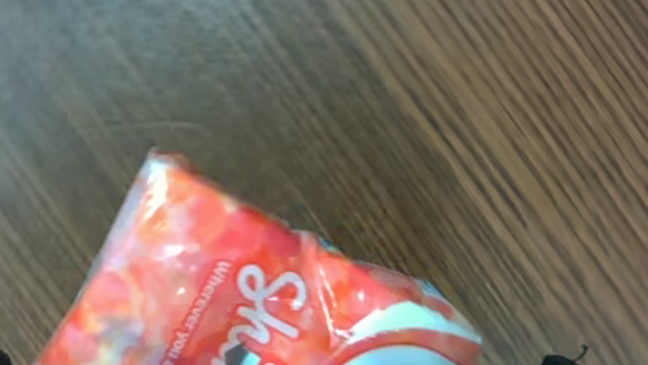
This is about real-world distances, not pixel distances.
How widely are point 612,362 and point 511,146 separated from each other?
0.181 feet

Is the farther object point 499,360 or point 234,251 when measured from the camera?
point 499,360

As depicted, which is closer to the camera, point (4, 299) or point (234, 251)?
point (234, 251)

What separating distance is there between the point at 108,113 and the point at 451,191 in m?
0.08

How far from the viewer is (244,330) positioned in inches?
3.54

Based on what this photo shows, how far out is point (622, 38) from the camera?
5.02 inches

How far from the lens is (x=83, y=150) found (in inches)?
4.83

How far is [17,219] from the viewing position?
0.402ft

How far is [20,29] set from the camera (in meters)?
0.12

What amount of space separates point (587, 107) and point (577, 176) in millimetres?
16

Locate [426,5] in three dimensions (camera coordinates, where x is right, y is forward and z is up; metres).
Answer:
(0.023, 0.125, 0.040)

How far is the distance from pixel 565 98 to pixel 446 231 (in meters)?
0.04

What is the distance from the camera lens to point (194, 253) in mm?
91

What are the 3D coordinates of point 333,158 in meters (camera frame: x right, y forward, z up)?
(0.002, 0.125, 0.006)

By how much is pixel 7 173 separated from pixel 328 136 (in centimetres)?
7.7

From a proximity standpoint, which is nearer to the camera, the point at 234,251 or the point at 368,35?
the point at 234,251

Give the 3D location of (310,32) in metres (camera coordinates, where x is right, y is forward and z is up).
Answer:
(-0.003, 0.124, 0.035)

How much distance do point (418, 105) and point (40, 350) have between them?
10.7 centimetres

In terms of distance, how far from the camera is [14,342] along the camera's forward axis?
0.405 feet

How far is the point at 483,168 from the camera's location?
12.7 cm

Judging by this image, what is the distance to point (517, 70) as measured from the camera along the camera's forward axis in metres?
0.13
